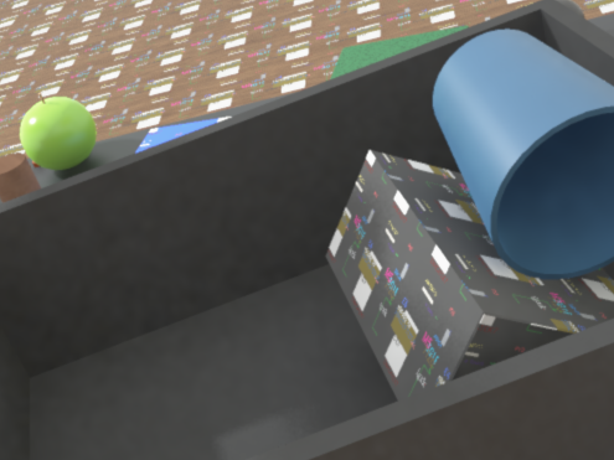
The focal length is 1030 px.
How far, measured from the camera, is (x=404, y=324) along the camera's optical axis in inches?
18.39

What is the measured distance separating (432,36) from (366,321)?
1.329 feet

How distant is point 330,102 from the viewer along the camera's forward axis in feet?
2.02

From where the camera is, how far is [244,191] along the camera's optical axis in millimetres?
632

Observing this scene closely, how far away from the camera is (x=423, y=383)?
17.33 inches

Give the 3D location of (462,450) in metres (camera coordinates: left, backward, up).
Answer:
(-0.057, -0.377, -0.081)

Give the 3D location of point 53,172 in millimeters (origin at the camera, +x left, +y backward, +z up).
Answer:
(228, -921, 52)

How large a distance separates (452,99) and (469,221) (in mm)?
60

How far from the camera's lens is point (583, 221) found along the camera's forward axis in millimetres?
485

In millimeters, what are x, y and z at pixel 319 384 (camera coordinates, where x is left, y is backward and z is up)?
(-7, -575, -87)

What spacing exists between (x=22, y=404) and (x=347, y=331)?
203 mm

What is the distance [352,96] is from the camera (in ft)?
2.03

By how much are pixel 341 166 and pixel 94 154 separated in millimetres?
361

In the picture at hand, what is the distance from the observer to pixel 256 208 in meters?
0.64

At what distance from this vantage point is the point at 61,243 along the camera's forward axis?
619mm

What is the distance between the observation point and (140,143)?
3.019ft
